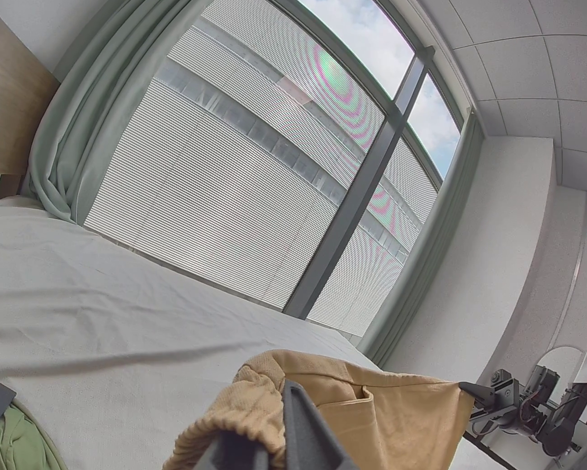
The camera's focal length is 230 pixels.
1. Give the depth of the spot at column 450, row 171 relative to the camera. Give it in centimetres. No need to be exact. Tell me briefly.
The distance between the lens and the spot at column 450, row 171 is 192 centimetres.
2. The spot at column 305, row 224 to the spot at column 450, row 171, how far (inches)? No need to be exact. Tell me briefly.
The spot at column 305, row 224 and the spot at column 450, row 171 are 60 inches apart.
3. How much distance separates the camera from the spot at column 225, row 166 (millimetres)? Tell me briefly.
The distance from the camera to the spot at column 225, row 166 is 1122 millimetres.
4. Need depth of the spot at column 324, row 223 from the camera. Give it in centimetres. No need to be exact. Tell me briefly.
The spot at column 324, row 223 sits 154 centimetres from the camera.
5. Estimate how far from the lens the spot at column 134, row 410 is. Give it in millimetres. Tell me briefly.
Along the camera's viewing axis, the spot at column 134, row 410 is 237 millimetres out.
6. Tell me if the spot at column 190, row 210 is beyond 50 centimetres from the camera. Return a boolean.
True
